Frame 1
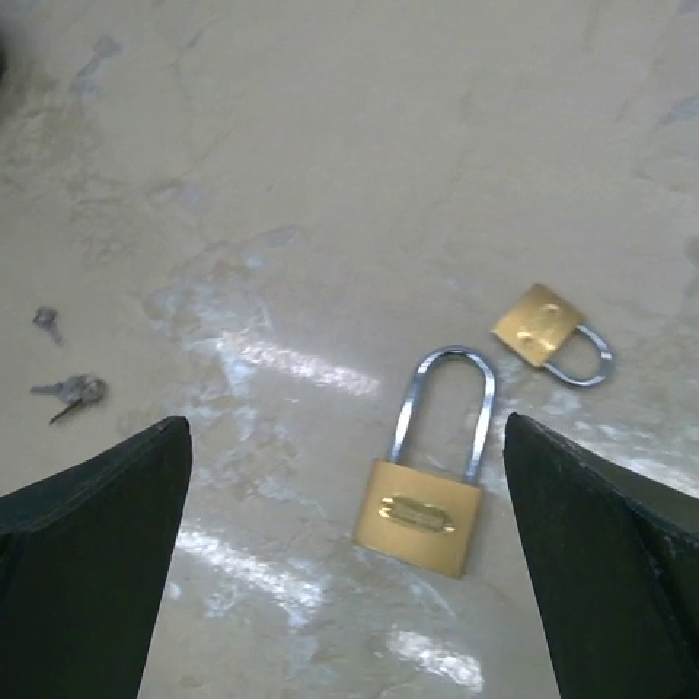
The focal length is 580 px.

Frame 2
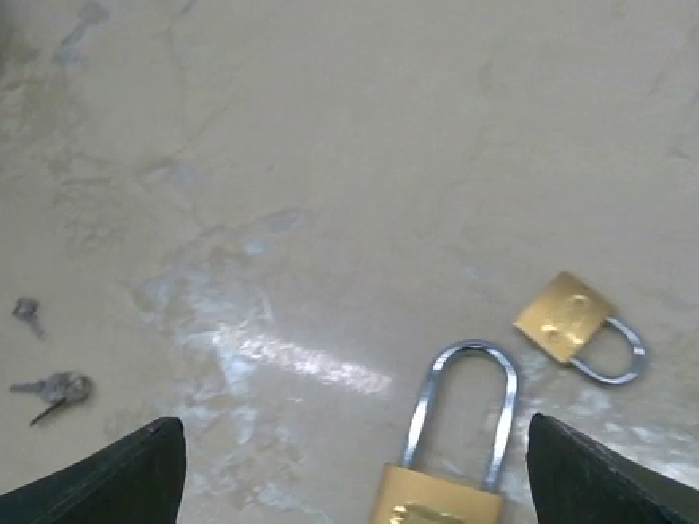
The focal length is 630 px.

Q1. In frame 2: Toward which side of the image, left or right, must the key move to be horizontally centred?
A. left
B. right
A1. B.

